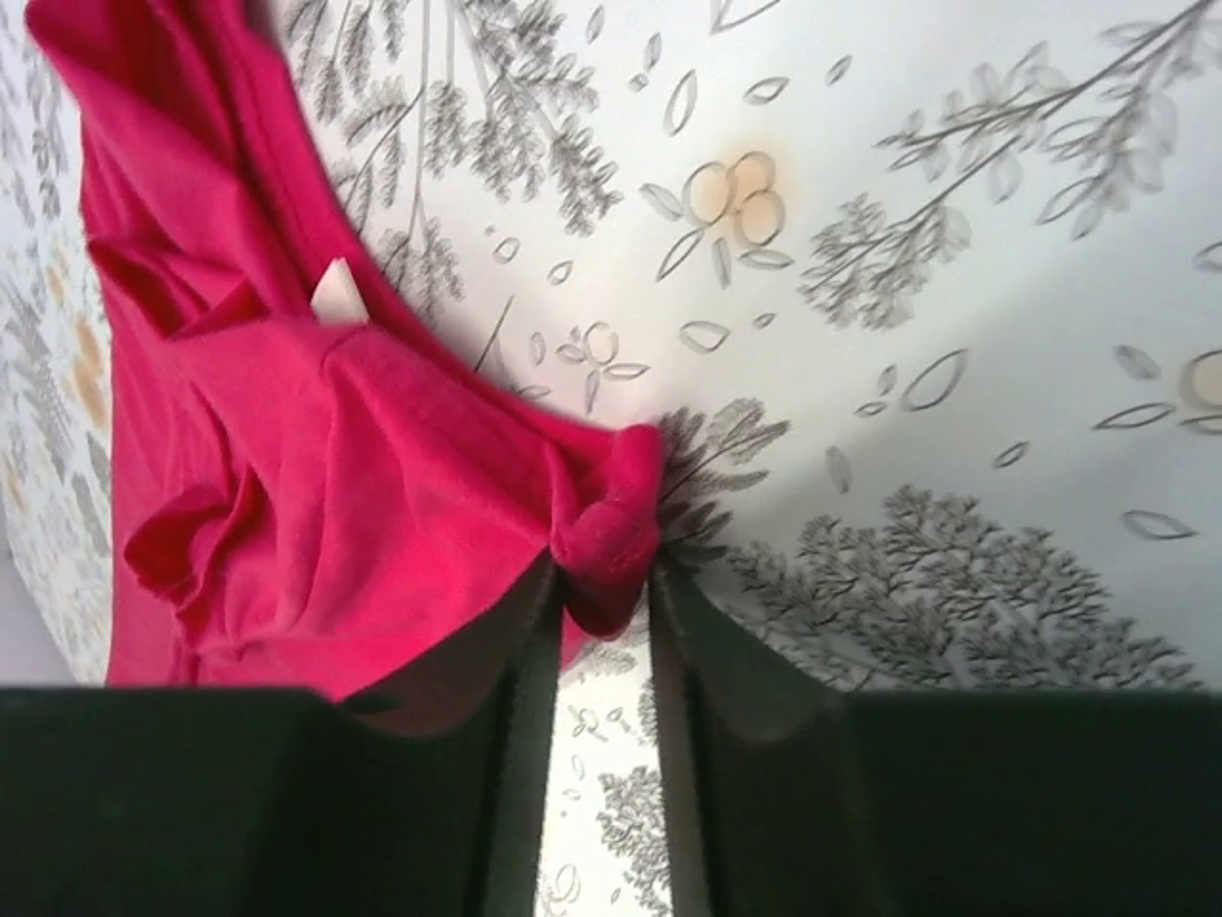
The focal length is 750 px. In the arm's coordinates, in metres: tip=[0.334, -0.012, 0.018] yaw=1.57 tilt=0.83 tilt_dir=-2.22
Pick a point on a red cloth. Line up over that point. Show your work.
Red cloth: at (333, 495)
Where the gripper would land: (633, 546)
Error right in the picture ≈ -0.071 m
Error up in the picture ≈ -0.001 m
Picture right, in the arm's axes = (cos(yaw), sin(yaw)) = (cos(1.57), sin(1.57)) = (0.001, 1.000)
Picture up, in the arm's axes = (-sin(yaw), cos(yaw)) = (-1.000, 0.001)
Move = error right · picture right + error up · picture up = -0.071 · (0.001, 1.000) + (-0.001) · (-1.000, 0.001) = (0.001, -0.071) m
Goal = tip + move = (0.334, -0.012) + (0.001, -0.071) = (0.335, -0.083) m
Distance to move = √(0.001² + (-0.071)²) = 0.071 m
Lined up before the move (within 0.02 m)? 0.071 ≥ 0.02, so no
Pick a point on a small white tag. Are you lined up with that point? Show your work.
Small white tag: at (337, 304)
Where the gripper would land: (633, 546)
Error right in the picture ≈ -0.083 m
Error up in the picture ≈ 0.041 m
Picture right, in the arm's axes = (cos(yaw), sin(yaw)) = (cos(1.57), sin(1.57)) = (0.001, 1.000)
Picture up, in the arm's axes = (-sin(yaw), cos(yaw)) = (-1.000, 0.001)
Move = error right · picture right + error up · picture up = -0.083 · (0.001, 1.000) + 0.041 · (-1.000, 0.001) = (-0.041, -0.083) m
Goal = tip + move = (0.334, -0.012) + (-0.041, -0.083) = (0.293, -0.095) m
Distance to move = √((-0.041)² + (-0.083)²) = 0.093 m
Lined up (within 0.02 m)? 0.093 ≥ 0.02, so no
